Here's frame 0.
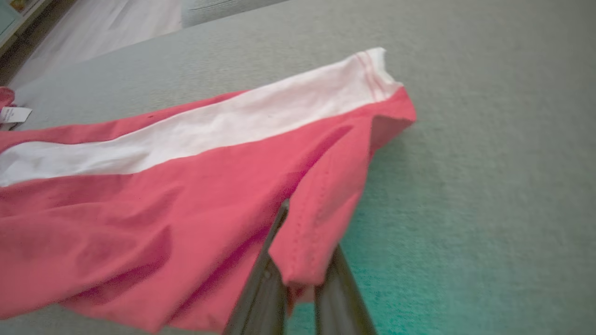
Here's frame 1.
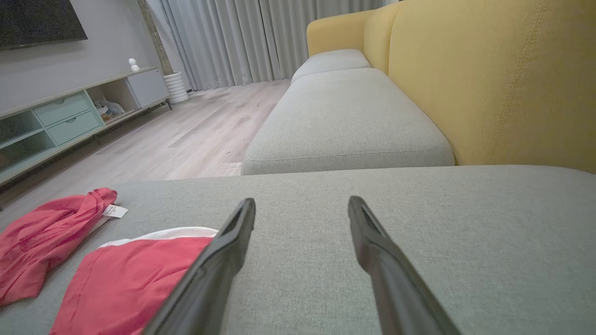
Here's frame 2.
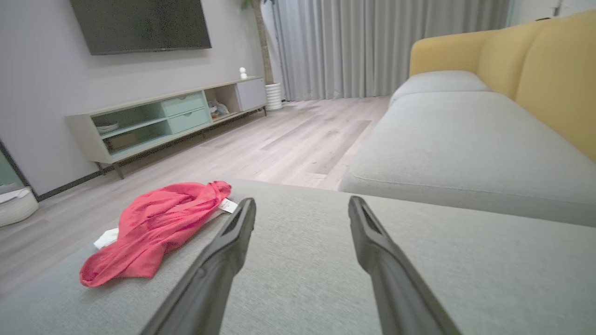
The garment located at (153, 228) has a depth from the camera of 0.345 metres.
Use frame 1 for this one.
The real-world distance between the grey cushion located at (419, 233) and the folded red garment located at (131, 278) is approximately 0.323 metres.
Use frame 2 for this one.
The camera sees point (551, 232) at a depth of 0.277 metres.
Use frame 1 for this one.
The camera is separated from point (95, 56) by 2.250 metres.
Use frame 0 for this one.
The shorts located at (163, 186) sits 0.147 metres from the camera.
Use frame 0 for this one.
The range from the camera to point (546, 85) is 0.139 metres.
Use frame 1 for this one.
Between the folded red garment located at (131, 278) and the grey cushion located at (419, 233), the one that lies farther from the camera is the grey cushion.
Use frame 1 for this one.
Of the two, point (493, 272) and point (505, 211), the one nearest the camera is point (493, 272).
